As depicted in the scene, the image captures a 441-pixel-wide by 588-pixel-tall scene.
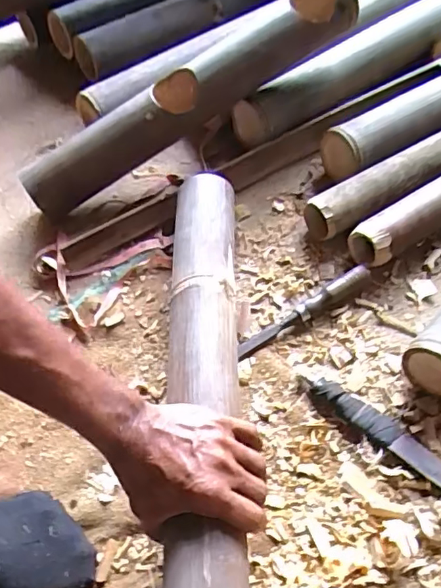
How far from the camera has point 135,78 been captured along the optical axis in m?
0.79

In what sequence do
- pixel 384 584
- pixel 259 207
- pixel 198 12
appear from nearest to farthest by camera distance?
pixel 384 584
pixel 259 207
pixel 198 12

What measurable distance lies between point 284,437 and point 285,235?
0.948 ft

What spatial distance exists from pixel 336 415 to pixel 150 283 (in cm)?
28.4

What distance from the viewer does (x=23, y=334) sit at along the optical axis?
0.38 m

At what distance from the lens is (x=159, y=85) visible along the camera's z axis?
73.1cm

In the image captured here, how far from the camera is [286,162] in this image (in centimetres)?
80.2

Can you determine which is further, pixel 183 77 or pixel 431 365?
pixel 183 77

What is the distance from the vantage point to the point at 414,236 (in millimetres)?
682

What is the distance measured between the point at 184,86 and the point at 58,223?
24.5 centimetres

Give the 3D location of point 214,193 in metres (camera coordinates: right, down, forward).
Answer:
(-0.007, -0.117, 0.672)

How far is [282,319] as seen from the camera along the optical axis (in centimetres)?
64.7

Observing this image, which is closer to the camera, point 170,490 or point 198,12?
point 170,490

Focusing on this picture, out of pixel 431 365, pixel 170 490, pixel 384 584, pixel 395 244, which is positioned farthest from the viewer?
pixel 395 244

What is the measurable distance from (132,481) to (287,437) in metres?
0.21

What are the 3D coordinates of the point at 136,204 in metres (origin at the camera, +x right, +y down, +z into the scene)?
(-0.115, -0.114, 0.744)

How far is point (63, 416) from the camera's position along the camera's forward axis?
1.330ft

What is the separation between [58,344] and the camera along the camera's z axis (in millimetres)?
396

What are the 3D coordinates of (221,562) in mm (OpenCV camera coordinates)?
(0, 212, 386)

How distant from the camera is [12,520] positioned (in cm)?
47.3

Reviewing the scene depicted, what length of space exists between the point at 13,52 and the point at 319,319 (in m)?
0.71

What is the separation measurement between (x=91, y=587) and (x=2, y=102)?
74.0cm

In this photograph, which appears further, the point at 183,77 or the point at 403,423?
the point at 183,77
